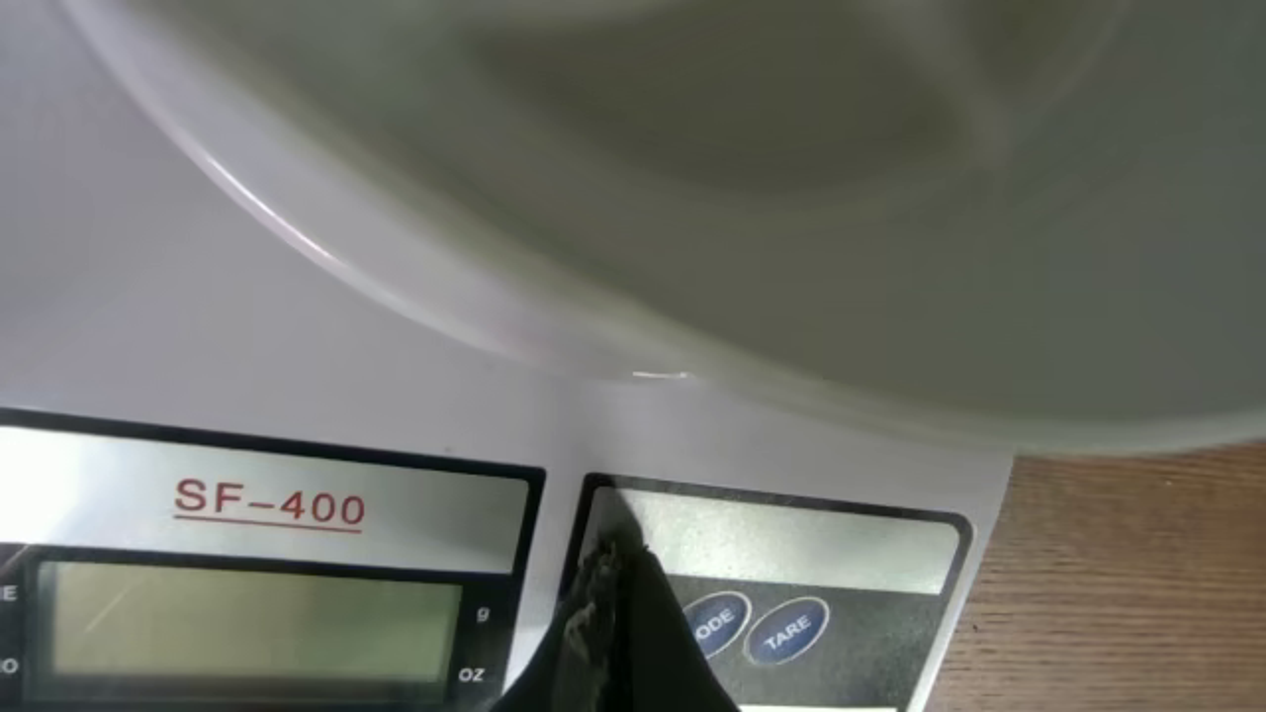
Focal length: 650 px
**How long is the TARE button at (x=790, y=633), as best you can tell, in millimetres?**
Roughly 15mm

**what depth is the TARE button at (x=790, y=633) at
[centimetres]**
Roughly 10.7cm

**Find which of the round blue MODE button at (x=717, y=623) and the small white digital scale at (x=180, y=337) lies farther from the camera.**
The round blue MODE button

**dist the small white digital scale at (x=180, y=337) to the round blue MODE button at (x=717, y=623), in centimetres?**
Roughly 8.6cm

